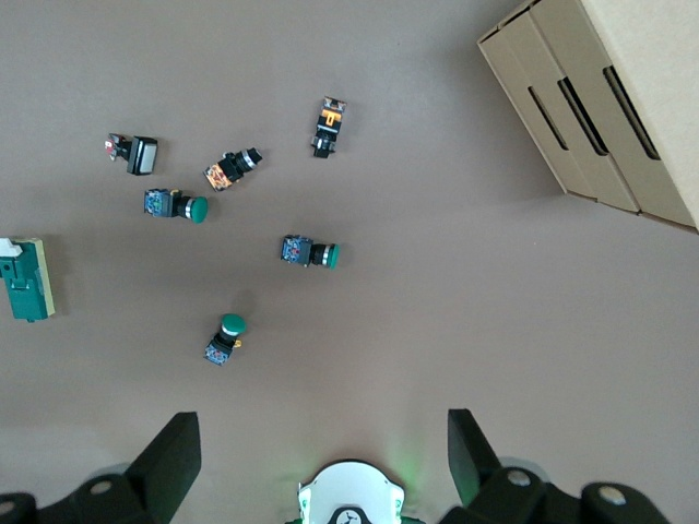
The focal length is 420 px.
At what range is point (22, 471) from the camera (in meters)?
0.76

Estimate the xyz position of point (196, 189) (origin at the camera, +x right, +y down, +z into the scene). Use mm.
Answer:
(-223, -106, 601)

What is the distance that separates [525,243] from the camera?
618mm

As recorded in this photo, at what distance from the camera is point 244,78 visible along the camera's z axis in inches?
21.86

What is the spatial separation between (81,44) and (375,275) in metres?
0.50

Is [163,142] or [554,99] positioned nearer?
[554,99]

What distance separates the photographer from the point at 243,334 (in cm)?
67.0

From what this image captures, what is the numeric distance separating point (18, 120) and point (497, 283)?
718mm

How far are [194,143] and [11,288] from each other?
0.35 m

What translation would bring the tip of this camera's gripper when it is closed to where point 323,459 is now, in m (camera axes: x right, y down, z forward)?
(-0.039, 0.285, 0.578)

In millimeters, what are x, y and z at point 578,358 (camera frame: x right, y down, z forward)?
(363, 152, 674)

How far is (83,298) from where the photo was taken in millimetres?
656

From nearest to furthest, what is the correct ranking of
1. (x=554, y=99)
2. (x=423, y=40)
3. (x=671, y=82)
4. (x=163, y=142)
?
(x=671, y=82) < (x=554, y=99) < (x=423, y=40) < (x=163, y=142)

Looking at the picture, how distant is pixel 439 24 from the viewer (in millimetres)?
532

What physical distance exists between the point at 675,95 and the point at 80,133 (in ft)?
2.23

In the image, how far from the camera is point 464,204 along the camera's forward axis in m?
0.60

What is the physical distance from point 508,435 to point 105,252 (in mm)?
717

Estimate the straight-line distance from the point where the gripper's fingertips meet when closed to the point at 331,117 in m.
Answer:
0.45

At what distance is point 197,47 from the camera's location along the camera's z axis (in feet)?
1.79

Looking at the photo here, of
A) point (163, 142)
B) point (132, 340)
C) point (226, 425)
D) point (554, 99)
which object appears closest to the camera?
point (554, 99)

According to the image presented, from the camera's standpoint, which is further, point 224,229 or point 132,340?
point 132,340

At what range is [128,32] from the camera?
0.54 metres

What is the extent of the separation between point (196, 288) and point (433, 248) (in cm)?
36.5

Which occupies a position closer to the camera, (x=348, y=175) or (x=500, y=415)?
(x=348, y=175)

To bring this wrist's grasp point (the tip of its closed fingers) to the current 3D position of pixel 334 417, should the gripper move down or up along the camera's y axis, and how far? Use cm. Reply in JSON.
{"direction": "down", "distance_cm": 20.1}

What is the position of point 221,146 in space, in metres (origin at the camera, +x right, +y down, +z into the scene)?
(-0.181, -0.162, 0.583)

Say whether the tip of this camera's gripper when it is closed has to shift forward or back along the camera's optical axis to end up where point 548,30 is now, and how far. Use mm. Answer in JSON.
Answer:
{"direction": "forward", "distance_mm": 205}
